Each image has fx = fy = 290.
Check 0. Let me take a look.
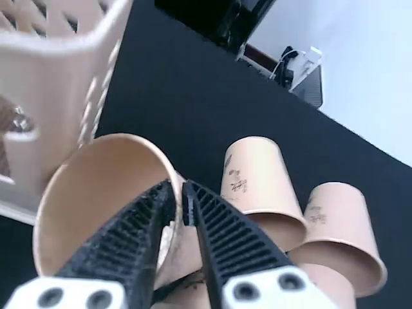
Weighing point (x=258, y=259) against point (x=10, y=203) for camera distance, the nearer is point (x=258, y=259).
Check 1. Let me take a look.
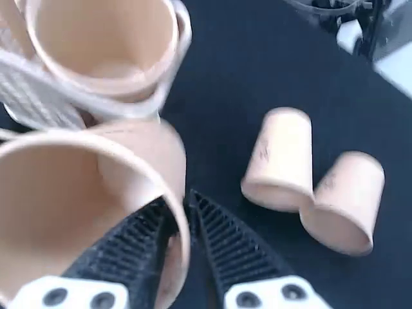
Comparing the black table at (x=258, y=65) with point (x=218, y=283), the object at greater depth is the black table at (x=258, y=65).
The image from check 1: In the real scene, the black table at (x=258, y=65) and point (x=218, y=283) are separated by 32.6 cm, point to point.
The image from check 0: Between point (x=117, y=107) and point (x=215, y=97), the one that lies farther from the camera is point (x=215, y=97).
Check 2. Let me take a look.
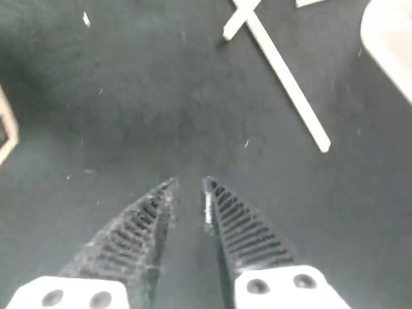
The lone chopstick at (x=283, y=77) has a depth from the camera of 19.3 cm.
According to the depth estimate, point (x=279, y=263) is 8.7 cm from the camera.
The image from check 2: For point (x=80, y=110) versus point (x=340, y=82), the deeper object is point (x=340, y=82).
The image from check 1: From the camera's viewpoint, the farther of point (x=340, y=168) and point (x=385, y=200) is point (x=385, y=200).
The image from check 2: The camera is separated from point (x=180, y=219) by 18.5 cm.
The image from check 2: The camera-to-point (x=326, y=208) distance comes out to 20.4 cm.
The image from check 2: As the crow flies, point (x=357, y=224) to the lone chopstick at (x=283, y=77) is 11.7 cm.
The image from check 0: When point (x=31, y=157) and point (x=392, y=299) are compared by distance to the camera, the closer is point (x=31, y=157).
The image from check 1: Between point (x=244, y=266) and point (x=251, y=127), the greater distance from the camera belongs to point (x=251, y=127).
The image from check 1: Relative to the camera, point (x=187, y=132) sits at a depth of 32.6 cm.
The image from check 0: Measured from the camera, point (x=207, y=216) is 10.8 cm away.
